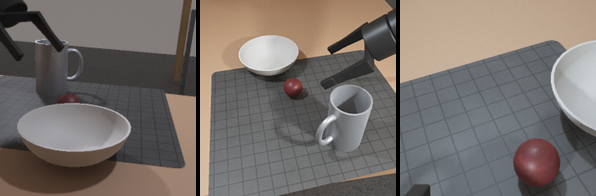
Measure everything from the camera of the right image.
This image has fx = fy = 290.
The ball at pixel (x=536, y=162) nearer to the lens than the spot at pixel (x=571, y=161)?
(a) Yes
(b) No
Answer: a
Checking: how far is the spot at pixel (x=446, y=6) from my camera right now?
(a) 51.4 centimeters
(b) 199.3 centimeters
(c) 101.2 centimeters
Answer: a
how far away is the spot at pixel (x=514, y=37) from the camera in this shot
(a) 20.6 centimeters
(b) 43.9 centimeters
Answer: b
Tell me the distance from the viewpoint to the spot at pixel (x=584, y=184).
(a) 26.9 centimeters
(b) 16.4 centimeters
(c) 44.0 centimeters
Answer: a
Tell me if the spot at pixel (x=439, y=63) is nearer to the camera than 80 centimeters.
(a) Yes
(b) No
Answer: a
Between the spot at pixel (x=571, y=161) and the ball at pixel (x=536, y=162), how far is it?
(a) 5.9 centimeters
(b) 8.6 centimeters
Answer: a
